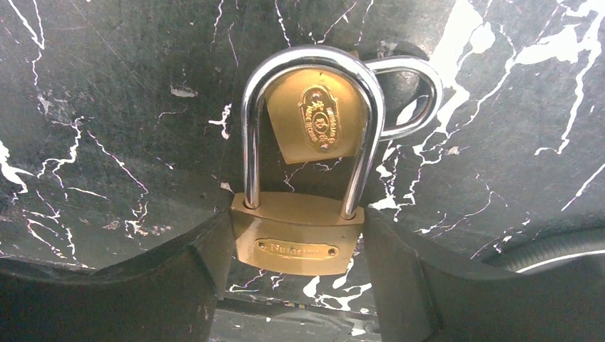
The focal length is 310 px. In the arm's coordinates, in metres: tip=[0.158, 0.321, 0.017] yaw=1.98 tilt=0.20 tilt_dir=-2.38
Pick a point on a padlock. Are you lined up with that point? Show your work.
Padlock: at (297, 234)
Going straight down, the gripper lands at: (299, 213)
Gap right in the picture ≈ 0.001 m
Gap up in the picture ≈ 0.004 m
Picture right, in the arm's axes = (cos(yaw), sin(yaw)) = (cos(1.98), sin(1.98)) = (-0.398, 0.917)
Picture up, in the arm's axes = (-sin(yaw), cos(yaw)) = (-0.917, -0.398)
Move = gap right · picture right + gap up · picture up = 0.001 · (-0.398, 0.917) + 0.004 · (-0.917, -0.398) = (-0.004, -0.001) m
New position = tip + move = (0.158, 0.321) + (-0.004, -0.001) = (0.154, 0.320) m
Distance to move = √((-0.004)² + (-0.001)²) = 0.004 m
Lined up (within 0.02 m)? 0.004 < 0.02, so yes
